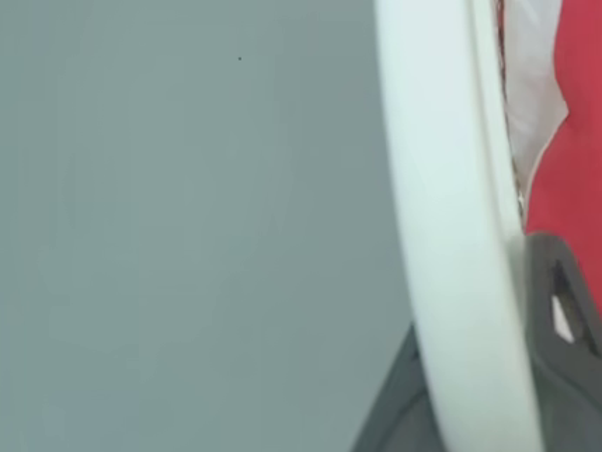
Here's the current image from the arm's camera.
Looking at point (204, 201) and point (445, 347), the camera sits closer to point (445, 347).
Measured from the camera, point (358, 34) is 230 mm away.
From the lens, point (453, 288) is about 71 mm away.
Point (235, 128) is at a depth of 235 mm.
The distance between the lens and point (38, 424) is 241 mm.
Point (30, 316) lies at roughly 243 mm from the camera.
